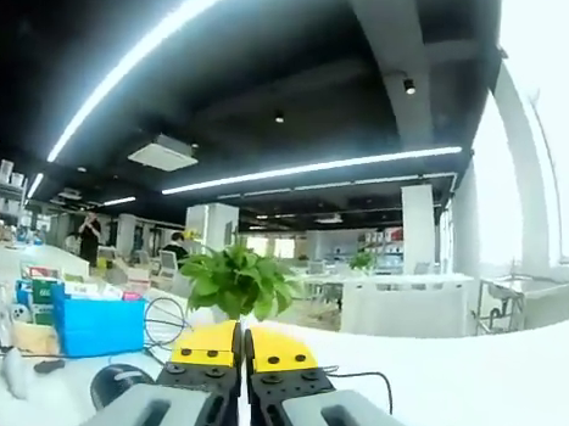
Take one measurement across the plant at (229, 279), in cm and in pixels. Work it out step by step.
Actual span ≈ 33.8 cm
Endpoints: (180, 268), (292, 295)
Span in pixels = √((292 - 180)² + (295 - 268)²) = 115 px
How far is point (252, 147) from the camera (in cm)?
382.1
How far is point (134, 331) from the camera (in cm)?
53.8
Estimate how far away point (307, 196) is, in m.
4.979
